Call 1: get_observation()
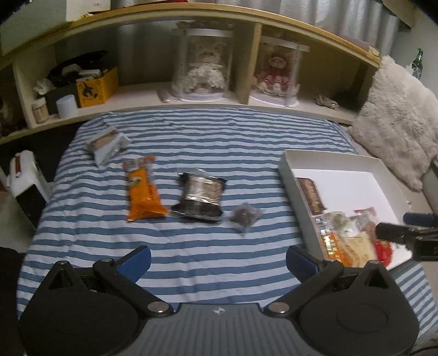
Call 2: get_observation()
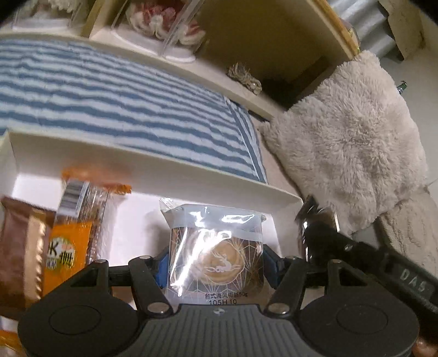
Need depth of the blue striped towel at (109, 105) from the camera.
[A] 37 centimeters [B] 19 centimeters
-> [B] 19 centimeters
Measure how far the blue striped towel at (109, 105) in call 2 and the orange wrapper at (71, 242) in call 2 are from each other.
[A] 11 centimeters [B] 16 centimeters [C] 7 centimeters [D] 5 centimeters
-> [B] 16 centimeters
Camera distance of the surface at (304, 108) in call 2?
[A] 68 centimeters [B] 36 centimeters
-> [B] 36 centimeters
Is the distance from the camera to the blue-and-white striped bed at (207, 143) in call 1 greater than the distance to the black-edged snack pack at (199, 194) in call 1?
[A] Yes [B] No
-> [A] Yes
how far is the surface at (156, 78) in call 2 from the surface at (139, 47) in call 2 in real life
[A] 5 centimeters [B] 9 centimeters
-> [B] 9 centimeters
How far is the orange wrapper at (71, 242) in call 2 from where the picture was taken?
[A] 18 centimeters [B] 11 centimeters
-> [B] 11 centimeters
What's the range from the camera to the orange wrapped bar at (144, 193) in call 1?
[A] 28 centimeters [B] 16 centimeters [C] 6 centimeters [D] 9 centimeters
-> [A] 28 centimeters
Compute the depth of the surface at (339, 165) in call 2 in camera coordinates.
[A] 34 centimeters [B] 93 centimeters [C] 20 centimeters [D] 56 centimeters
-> [A] 34 centimeters
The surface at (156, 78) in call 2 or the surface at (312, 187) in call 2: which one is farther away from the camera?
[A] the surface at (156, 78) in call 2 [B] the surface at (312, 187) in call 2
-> [B] the surface at (312, 187) in call 2
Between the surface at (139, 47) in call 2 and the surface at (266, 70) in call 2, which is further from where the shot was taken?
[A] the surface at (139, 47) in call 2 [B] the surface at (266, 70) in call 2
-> [B] the surface at (266, 70) in call 2
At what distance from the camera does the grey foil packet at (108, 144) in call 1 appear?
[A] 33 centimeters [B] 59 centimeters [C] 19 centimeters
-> [A] 33 centimeters
